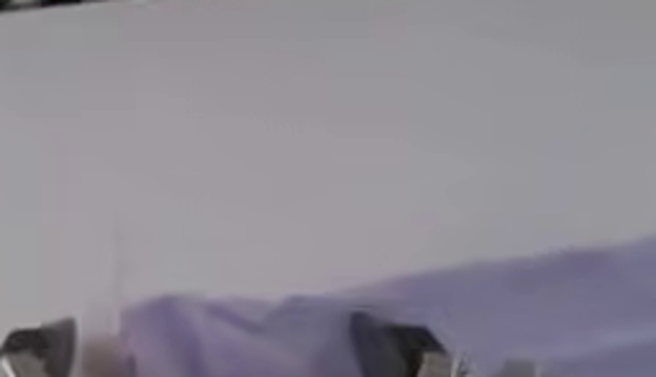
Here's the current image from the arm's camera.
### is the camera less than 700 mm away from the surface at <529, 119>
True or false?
true

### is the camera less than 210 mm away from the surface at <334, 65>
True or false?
false

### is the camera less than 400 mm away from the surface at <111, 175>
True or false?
true

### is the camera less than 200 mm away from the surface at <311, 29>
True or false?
false

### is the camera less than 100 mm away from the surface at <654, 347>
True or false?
false

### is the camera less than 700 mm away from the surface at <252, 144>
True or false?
true

